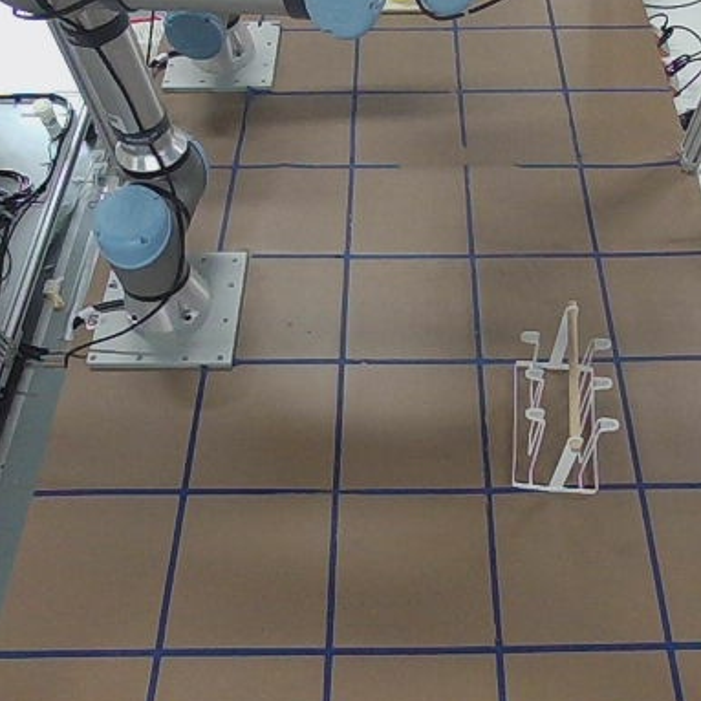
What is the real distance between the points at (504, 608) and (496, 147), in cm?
96.4
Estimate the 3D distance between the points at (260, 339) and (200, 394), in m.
0.146
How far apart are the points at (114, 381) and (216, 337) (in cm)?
18.7
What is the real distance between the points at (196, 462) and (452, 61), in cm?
112.6
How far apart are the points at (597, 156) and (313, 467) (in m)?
0.905
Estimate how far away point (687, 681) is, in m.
0.922
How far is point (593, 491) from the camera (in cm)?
105.7
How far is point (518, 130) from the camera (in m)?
1.477
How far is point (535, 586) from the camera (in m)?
0.988
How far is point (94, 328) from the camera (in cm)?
120.8
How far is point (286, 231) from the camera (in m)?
1.333
